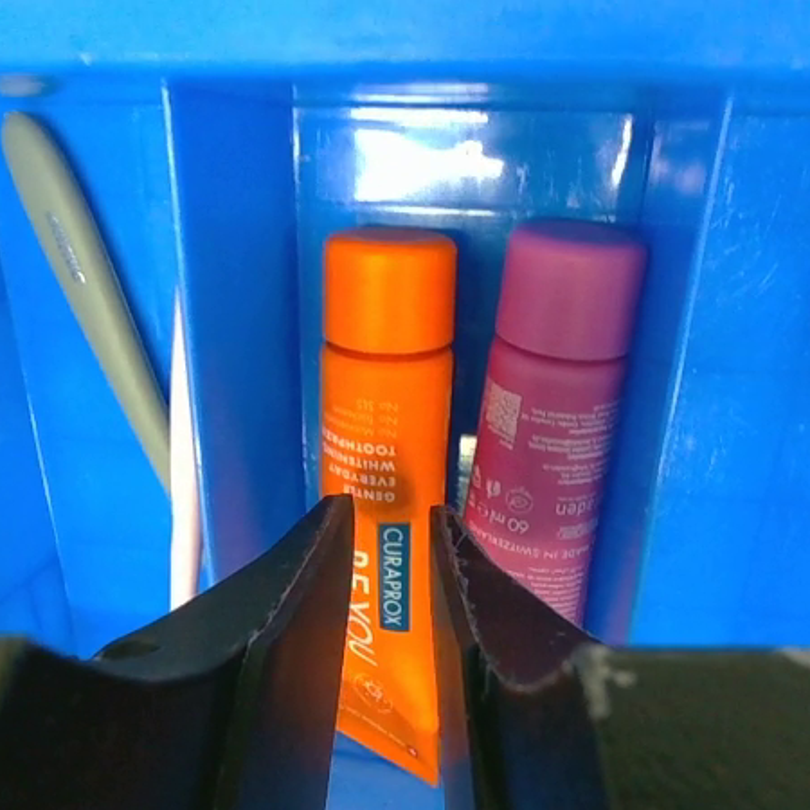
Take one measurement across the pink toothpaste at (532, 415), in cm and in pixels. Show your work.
Actual span ≈ 2.8 cm
Endpoints: (482, 407), (613, 429)
Span in the image = √((613 − 482)² + (429 − 407)²) = 133 px
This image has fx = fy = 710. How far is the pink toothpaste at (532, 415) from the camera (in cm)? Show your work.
Distance from the camera = focal length × actual span / span in the image = 710 × 2.8 / 133 = 14.9 cm
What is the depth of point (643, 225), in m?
0.15
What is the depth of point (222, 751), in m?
0.06
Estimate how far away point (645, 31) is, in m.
0.07
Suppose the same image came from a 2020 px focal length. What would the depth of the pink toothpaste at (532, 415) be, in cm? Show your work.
Distance from the camera = focal length × actual span / span in the image = 2020 × 2.8 / 133 = 42.5 cm
